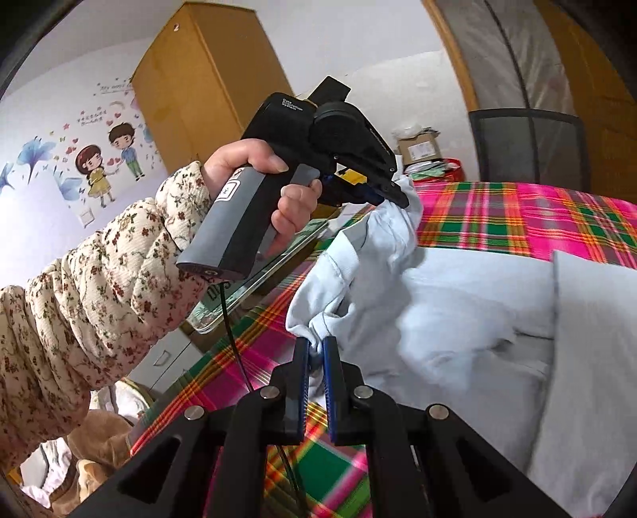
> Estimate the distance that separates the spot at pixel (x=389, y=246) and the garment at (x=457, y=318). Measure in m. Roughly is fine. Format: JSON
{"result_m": 0.10}
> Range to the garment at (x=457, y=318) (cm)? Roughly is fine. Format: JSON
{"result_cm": 19}
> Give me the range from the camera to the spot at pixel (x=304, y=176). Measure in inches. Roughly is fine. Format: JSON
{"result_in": 7}
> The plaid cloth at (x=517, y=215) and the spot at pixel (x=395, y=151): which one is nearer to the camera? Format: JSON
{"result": "plaid cloth at (x=517, y=215)"}
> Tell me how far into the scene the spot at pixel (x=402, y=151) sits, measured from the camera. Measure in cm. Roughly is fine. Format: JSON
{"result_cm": 106}
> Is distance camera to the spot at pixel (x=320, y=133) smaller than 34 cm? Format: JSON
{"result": true}
